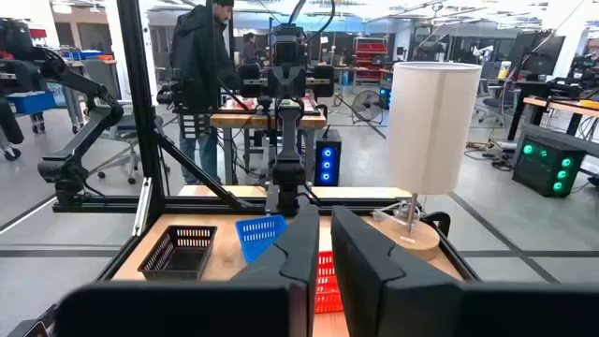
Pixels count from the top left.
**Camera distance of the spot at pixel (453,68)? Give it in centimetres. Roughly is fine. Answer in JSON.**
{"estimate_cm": 51}

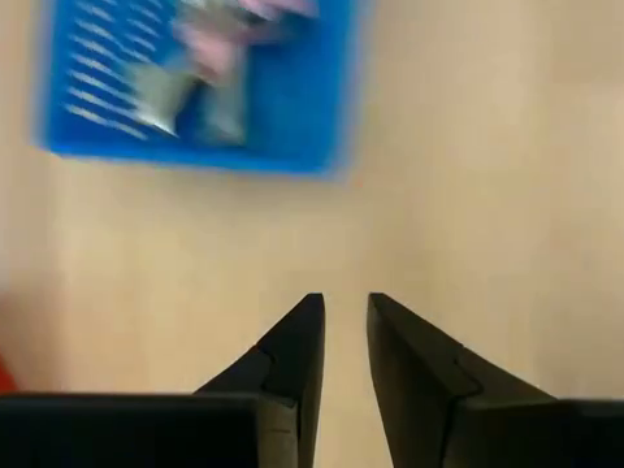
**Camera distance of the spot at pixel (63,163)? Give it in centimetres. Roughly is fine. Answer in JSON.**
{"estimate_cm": 22}

